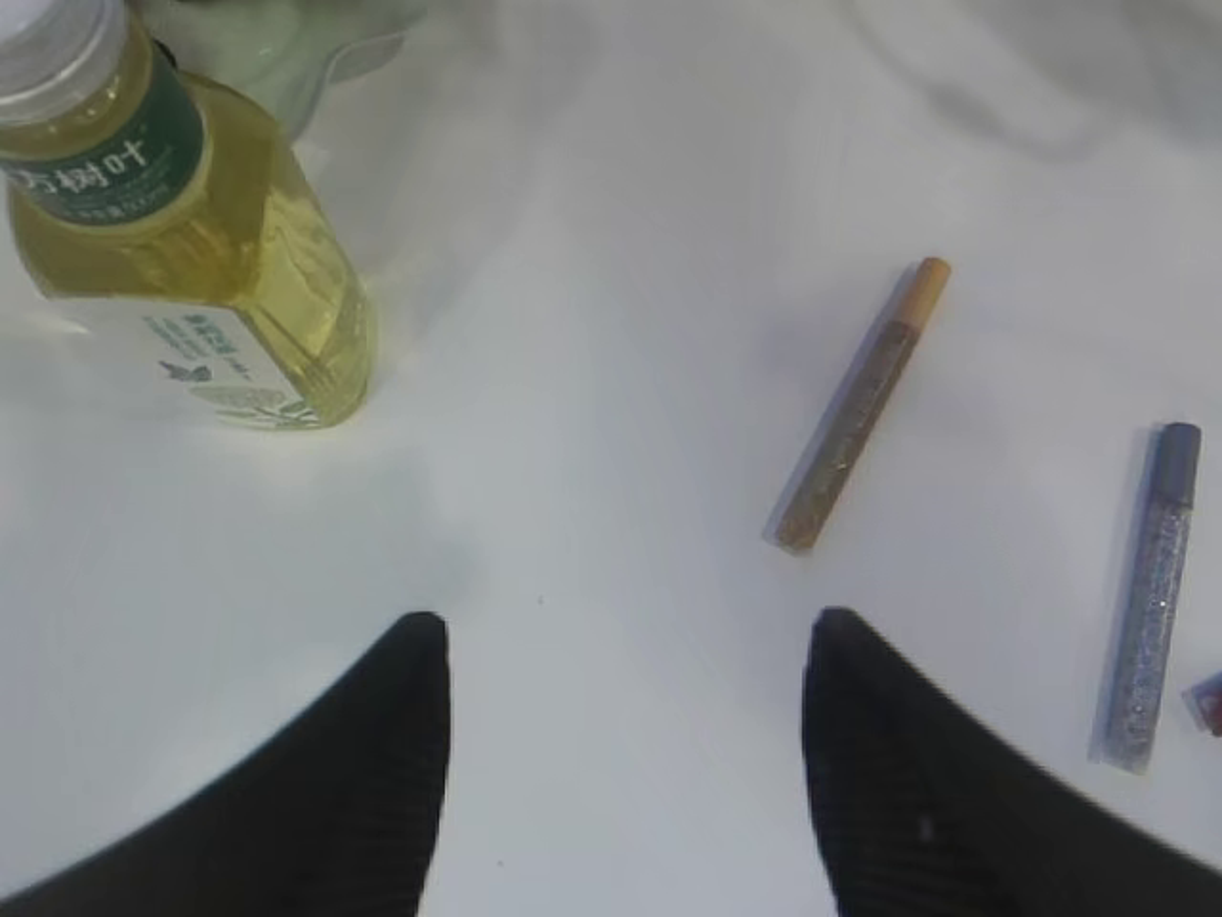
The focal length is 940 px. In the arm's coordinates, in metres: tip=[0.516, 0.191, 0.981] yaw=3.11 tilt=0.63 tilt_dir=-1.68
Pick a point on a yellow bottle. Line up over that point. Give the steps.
Yellow bottle: at (191, 258)
Spot straight below the gripper: (582, 672)
Error right in the image ≈ -0.098 m
Error up in the image ≈ 0.093 m
Image right, in the arm's axes = (cos(yaw), sin(yaw)) = (cos(3.11), sin(3.11)) = (-1.000, 0.032)
Image up, in the arm's axes = (-sin(yaw), cos(yaw)) = (-0.032, -1.000)
Move = error right * image right + error up * image up = -0.098 * (-1.000, 0.032) + 0.093 * (-0.032, -1.000) = (0.095, -0.096) m
New position = tip + move = (0.516, 0.191) + (0.095, -0.096) = (0.611, 0.095) m
Length of the move = sqrt(0.095^2 + (-0.096)^2) = 0.135 m
Lined up before moving (within 0.02 m)? 0.135 >= 0.02, so no
